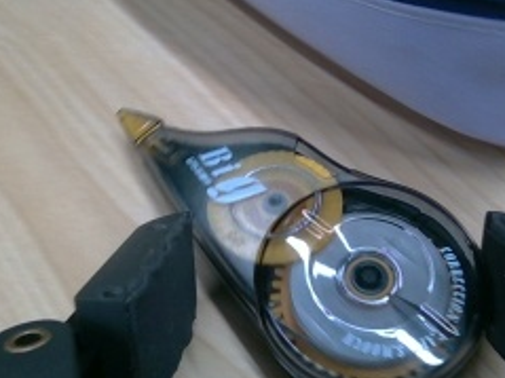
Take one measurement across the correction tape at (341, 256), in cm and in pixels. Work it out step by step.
Physical size: about 3.6 cm
Opposite edges: (228, 283), (382, 180)
Size in the image = sqrt((382 - 228)^2 + (283 - 180)^2) = 185 px
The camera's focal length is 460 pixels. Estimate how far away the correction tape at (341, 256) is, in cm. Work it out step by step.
Distance = focal length * physical size / size in the image = 460 * 3.6 / 185 = 9.0 cm
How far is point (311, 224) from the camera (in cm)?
8.7
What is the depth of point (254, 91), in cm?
14.1
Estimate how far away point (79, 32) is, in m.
0.156
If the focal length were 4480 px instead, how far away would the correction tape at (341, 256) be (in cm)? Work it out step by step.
Distance = focal length * physical size / size in the image = 4480 * 3.6 / 185 = 87.2 cm
